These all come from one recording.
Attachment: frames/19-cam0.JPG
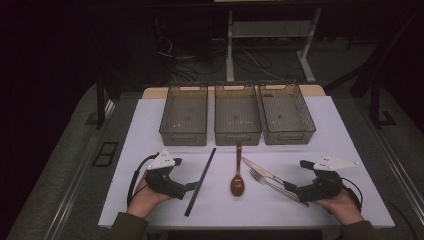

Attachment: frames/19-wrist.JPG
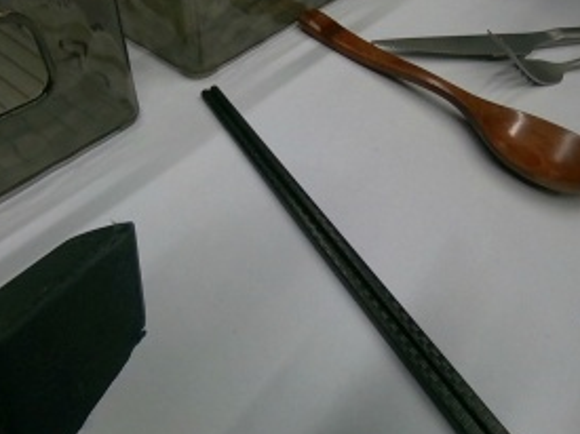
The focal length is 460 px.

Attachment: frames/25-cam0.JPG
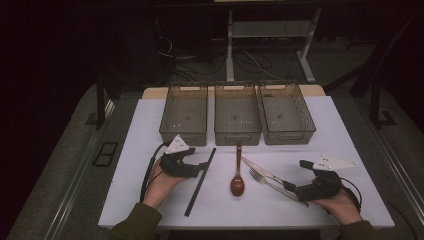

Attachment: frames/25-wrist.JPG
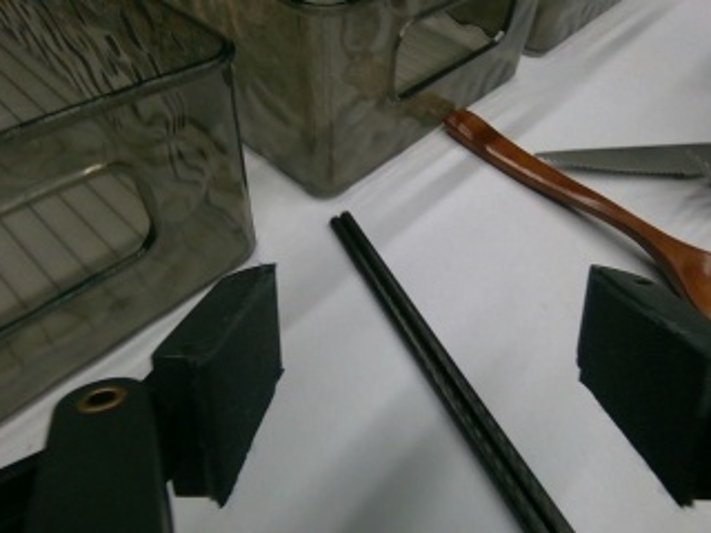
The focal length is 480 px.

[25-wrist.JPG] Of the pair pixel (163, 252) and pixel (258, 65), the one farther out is pixel (258, 65).
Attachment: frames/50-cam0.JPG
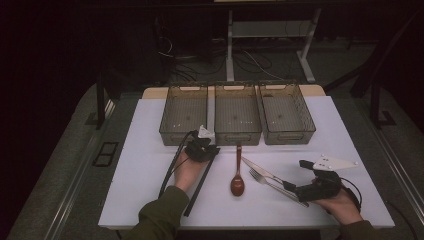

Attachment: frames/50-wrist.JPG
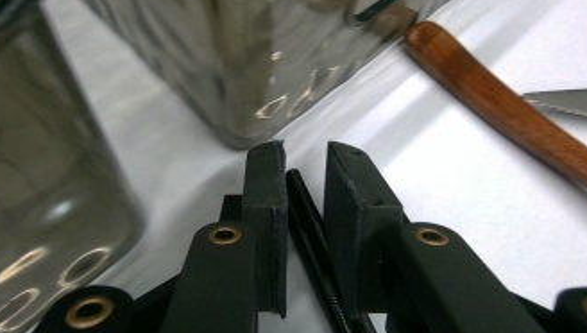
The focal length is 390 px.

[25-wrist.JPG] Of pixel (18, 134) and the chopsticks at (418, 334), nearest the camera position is pixel (18, 134).
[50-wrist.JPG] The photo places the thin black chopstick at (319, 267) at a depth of 9 cm.
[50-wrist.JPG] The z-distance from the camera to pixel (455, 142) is 13 cm.
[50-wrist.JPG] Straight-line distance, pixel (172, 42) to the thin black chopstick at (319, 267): 7 cm.
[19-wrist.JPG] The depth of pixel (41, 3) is 15 cm.
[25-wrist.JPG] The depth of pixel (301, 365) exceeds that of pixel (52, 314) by 3 cm.
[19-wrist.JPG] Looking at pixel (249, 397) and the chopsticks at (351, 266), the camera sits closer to pixel (249, 397).
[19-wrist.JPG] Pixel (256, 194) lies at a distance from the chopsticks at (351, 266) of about 5 cm.
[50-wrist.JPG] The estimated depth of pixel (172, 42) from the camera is 10 cm.
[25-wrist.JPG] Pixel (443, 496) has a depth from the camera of 13 cm.
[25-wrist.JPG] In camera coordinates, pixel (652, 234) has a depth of 18 cm.
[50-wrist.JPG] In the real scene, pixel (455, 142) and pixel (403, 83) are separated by 3 cm, point to point.
